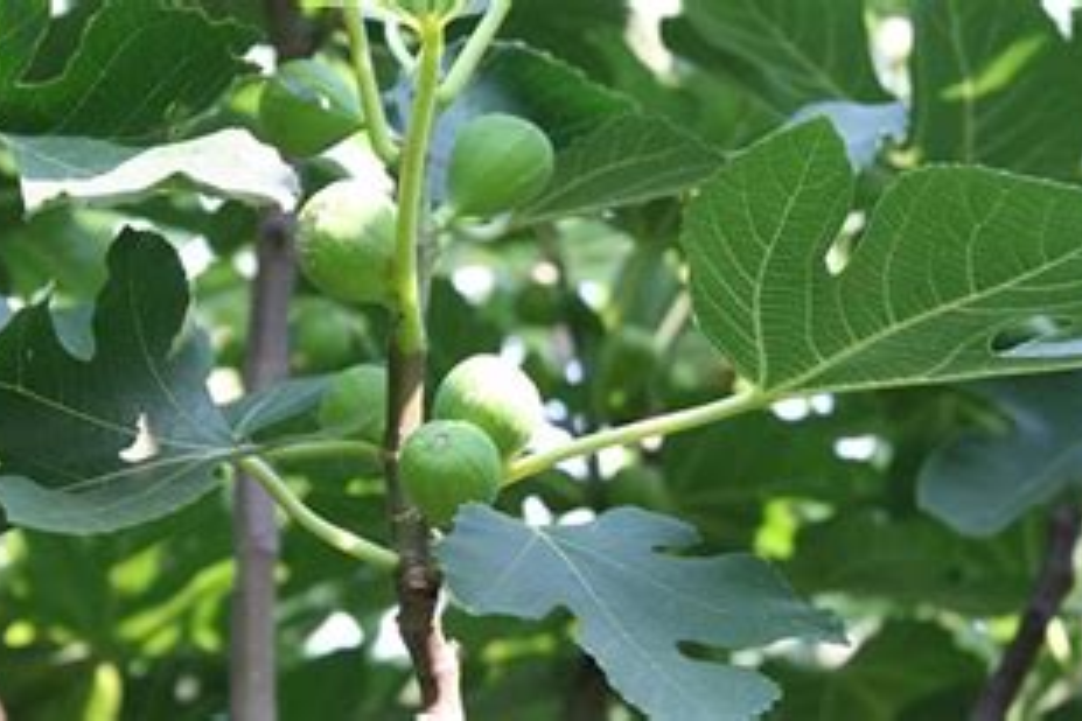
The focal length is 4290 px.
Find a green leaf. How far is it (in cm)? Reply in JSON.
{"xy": [912, 267], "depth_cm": 139.2}
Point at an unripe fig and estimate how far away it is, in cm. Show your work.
Position in the image: (348, 243)
Edges: (341, 183), (358, 302)
Size in pixels = √((358 - 341)² + (302 - 183)²) = 120 px
Real size ≈ 3.9 cm
Depth = focal length × real size / size in pixels = 4290 × 3.9 / 120 = 139.4 cm
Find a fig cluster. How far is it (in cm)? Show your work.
Position in the image: (453, 432)
Edges: (320, 418), (530, 439)
Size in pixels = √((530 - 320)² + (439 - 418)²) = 211 px
Real size ≈ 6.9 cm
Depth = focal length × real size / size in pixels = 4290 × 6.9 / 211 = 140.3 cm
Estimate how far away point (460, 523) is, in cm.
138.1
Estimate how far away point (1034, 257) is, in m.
1.36
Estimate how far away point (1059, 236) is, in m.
1.35
